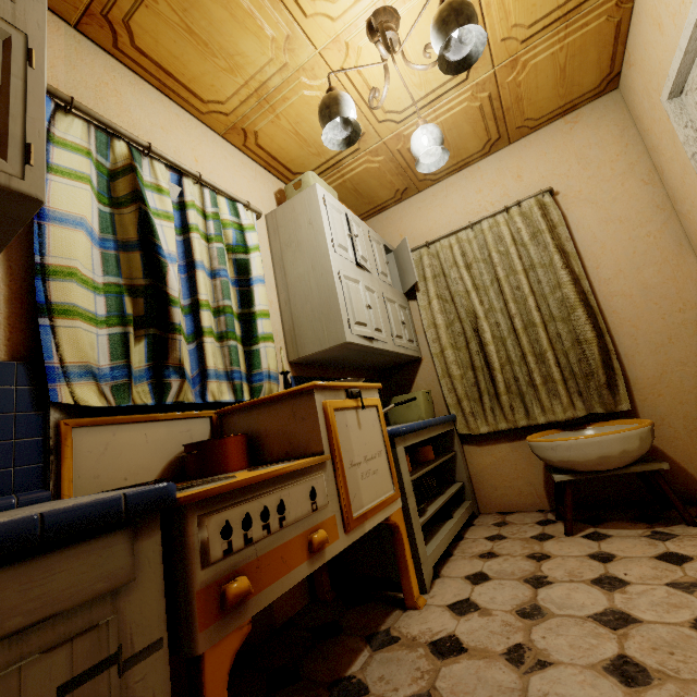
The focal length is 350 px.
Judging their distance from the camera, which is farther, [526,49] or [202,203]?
[526,49]

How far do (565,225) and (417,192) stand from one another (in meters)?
1.36

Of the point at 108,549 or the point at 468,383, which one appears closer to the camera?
the point at 108,549

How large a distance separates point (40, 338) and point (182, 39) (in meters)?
1.69

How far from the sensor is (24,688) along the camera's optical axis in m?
0.52

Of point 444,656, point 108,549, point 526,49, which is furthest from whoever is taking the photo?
point 526,49

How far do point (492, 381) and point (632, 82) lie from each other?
7.42 ft

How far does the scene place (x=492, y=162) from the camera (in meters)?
3.05

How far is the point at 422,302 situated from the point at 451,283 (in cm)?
30

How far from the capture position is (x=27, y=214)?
0.91m

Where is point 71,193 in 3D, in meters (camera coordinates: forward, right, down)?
(1.36, -1.08, -0.60)

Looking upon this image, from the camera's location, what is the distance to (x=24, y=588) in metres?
0.55

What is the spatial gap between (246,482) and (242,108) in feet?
7.54

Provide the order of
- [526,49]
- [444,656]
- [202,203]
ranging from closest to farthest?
[444,656] → [202,203] → [526,49]

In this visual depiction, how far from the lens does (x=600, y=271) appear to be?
2568 mm

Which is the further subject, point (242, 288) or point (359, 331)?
point (359, 331)

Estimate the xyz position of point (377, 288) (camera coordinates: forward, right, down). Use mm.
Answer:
(2729, 226, -473)

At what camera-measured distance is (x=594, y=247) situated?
260 cm

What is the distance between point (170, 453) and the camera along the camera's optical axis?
4.68 ft

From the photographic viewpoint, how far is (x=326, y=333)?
85.4 inches

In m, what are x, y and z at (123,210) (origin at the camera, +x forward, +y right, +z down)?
(1.55, -1.00, -0.61)

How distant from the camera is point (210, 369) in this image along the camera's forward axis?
1.68 meters

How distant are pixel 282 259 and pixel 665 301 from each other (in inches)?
103
